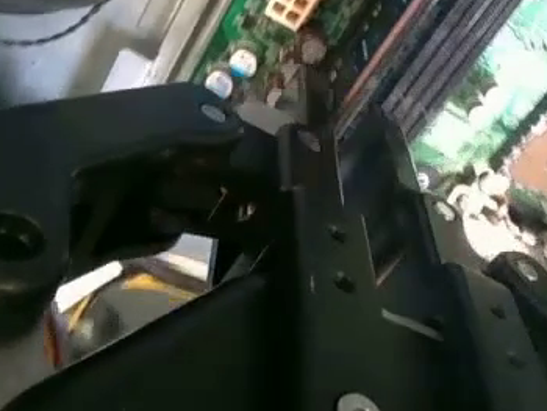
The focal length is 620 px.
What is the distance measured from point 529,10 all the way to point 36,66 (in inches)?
5.94

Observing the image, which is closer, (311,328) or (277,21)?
(311,328)

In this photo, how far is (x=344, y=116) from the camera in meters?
0.14

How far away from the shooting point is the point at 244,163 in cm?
11.1

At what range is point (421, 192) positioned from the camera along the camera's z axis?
0.12 meters

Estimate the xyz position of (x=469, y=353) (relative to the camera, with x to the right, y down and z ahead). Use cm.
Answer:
(2.5, 1.9, 8.1)

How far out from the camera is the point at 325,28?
0.540 feet

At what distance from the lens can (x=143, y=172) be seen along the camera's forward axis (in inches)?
3.79

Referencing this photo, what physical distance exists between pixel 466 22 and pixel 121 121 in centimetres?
10.8

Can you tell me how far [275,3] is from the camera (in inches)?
6.27

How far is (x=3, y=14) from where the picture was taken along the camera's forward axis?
18.7cm

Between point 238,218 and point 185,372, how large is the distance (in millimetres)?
44

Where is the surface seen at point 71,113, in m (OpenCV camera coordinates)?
(-0.029, -0.014, 0.091)

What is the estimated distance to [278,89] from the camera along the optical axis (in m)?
0.17

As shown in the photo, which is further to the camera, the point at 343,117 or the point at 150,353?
the point at 343,117

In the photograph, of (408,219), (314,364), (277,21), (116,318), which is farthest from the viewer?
(116,318)

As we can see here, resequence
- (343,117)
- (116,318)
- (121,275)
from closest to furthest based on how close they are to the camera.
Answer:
(343,117) < (121,275) < (116,318)

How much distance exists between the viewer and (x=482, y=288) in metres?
0.09

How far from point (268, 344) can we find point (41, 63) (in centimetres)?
15.2

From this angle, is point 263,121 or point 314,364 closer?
point 314,364

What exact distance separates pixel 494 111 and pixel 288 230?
115 millimetres

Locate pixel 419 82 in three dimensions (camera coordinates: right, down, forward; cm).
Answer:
(4.2, -3.5, 17.2)
